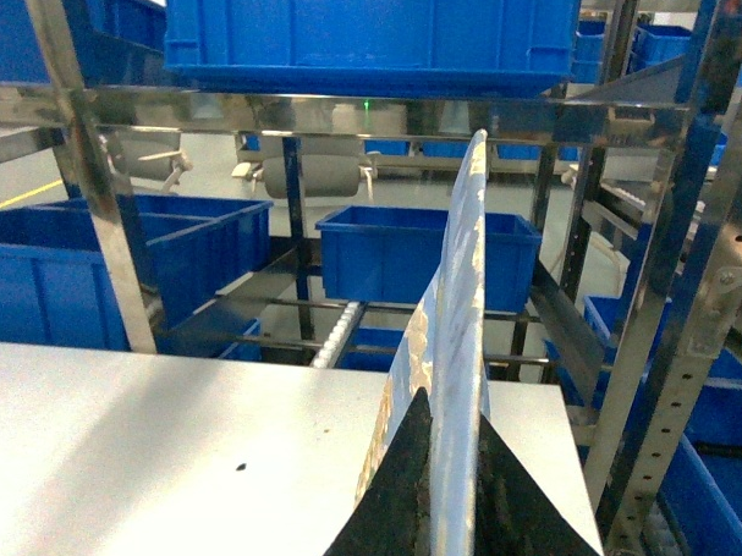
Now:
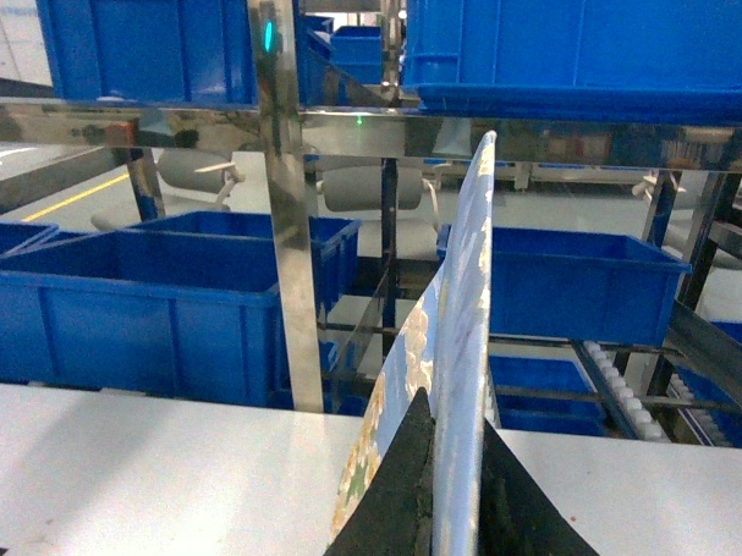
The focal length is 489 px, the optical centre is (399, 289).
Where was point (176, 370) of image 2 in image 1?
[43, 326]
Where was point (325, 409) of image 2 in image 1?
[159, 351]
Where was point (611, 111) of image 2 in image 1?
[330, 87]
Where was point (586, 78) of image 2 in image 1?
[301, 60]
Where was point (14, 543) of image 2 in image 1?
out of view
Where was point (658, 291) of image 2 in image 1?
[517, 262]
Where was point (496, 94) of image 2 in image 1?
[231, 74]
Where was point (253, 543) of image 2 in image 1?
[52, 449]
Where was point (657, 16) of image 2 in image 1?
[349, 9]
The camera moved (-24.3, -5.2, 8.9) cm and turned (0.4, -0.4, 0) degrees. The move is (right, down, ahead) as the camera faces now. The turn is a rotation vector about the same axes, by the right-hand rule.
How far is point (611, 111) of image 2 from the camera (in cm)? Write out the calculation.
In image 1: (330, 87)
Lens distortion: small
Without the rotation = (330, 87) rotated by (-0.4, 0.4, 0) degrees = (334, 91)
Parallax in x = 334 - 611 = -277 px
Pixels from centre = 334 - 399 = -65 px
Depth = (focal length * move right - pixels from centre * move ahead) / parallax = (489 * (-24.3) - (-65) * 8.9) / (-277) = (-11882.7 - (-578.5)) / (-277) = -11304.2 / (-277) = 40.8 cm
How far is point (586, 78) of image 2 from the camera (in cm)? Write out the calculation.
In image 1: (301, 60)
Lens distortion: small
Without the rotation = (301, 60) rotated by (-0.4, 0.4, 0) degrees = (305, 64)
Parallax in x = 305 - 586 = -281 px
Pixels from centre = 305 - 399 = -94 px
Depth = (focal length * move right - pixels from centre * move ahead) / parallax = (489 * (-24.3) - (-94) * 8.9) / (-281) = (-11882.7 - (-836.6)) / (-281) = -11046.1 / (-281) = 39.3 cm
